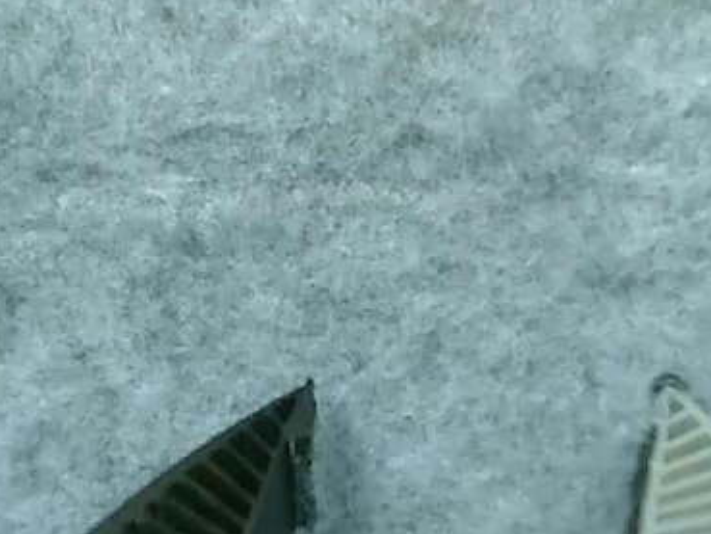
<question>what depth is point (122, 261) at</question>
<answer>5.0 inches.</answer>
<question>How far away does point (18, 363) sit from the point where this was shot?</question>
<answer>5.2 inches.</answer>
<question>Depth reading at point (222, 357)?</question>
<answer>5.0 inches.</answer>
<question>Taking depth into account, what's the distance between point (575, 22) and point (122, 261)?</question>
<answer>2.8 inches.</answer>
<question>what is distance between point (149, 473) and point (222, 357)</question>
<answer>0.9 inches.</answer>
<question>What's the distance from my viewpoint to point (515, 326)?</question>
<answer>4.7 inches.</answer>
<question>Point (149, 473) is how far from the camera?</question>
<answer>5.2 inches.</answer>
